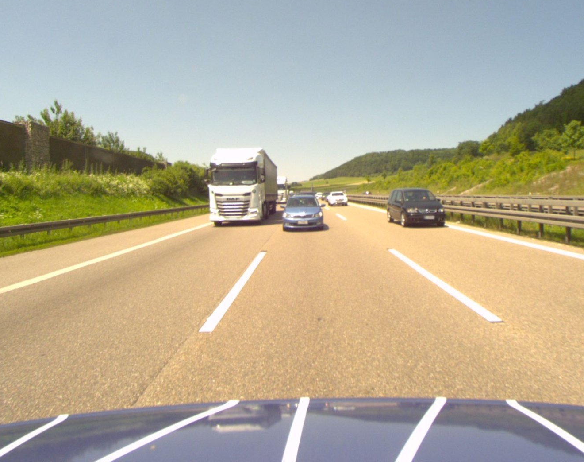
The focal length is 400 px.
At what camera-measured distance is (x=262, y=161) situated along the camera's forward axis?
824 inches

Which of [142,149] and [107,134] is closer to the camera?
[107,134]

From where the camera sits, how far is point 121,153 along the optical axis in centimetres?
4188

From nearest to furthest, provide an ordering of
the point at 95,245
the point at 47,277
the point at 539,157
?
the point at 47,277, the point at 95,245, the point at 539,157

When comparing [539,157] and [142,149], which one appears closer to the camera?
[142,149]

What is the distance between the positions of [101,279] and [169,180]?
1279 inches

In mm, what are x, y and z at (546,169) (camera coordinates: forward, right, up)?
(56865, 37205, 9056)

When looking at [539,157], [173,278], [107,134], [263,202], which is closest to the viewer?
[173,278]

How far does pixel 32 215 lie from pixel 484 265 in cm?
1843

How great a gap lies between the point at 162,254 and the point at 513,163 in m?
73.5

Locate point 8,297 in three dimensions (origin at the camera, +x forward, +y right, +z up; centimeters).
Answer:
(728, -489, -112)

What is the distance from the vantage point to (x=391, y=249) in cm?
1126

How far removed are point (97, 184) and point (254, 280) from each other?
2262 centimetres

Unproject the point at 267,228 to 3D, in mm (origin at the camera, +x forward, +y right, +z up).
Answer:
(18994, -1089, 178)

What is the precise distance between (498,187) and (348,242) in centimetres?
5801

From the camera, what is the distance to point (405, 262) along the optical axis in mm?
9339

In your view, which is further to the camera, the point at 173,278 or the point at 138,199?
the point at 138,199

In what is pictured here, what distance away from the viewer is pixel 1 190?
17878 millimetres

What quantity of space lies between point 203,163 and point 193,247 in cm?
4286

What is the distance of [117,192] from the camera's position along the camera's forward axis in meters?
28.7

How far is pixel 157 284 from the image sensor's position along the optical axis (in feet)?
26.0

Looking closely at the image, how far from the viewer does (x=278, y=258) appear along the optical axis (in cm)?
1053

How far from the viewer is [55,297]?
23.7 ft
